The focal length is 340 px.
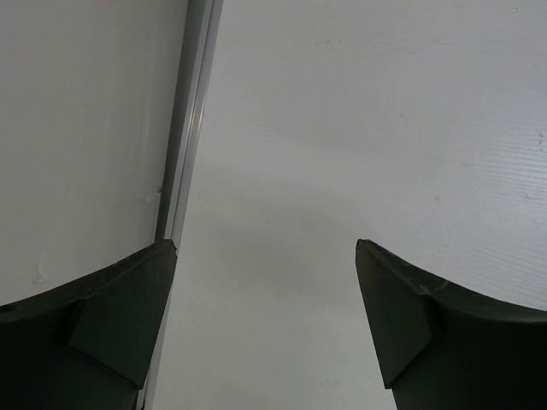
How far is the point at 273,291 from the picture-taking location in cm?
33.7

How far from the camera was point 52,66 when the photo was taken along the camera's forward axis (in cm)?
29.4

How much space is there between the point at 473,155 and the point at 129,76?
353 mm

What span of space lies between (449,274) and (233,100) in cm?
26.1

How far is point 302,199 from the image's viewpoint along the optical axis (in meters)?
0.320

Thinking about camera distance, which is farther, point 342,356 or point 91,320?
point 342,356

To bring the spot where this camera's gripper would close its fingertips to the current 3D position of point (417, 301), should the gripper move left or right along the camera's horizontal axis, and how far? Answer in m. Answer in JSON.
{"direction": "right", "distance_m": 0.041}

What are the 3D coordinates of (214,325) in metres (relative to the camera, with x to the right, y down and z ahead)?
(-0.068, 0.127, 0.368)

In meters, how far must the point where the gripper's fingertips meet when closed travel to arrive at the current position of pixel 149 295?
0.051

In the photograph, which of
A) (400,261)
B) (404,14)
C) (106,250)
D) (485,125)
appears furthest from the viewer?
(106,250)

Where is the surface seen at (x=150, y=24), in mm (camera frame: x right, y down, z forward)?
(-144, -214, 381)

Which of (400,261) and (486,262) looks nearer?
(400,261)

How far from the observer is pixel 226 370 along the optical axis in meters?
0.364

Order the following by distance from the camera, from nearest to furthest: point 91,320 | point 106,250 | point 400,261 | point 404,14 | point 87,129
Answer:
point 91,320
point 400,261
point 404,14
point 87,129
point 106,250

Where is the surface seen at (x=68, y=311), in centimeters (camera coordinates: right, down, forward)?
(-4.7, 2.3, 7.6)

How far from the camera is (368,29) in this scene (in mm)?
290

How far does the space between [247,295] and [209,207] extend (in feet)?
0.337

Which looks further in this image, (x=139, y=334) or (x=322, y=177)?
(x=322, y=177)

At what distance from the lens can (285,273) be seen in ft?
1.085

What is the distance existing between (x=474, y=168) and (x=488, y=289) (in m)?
0.096

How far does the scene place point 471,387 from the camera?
0.212 ft

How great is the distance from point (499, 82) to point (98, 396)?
1.015ft

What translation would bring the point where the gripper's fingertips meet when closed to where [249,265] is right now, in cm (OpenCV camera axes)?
(-2.1, 4.1, 19.8)

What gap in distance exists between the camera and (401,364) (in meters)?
0.096

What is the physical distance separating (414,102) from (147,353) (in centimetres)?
26.7

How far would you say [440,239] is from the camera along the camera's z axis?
273 millimetres

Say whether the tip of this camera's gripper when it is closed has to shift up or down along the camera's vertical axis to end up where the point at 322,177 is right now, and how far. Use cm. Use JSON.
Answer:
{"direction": "up", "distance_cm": 4.7}
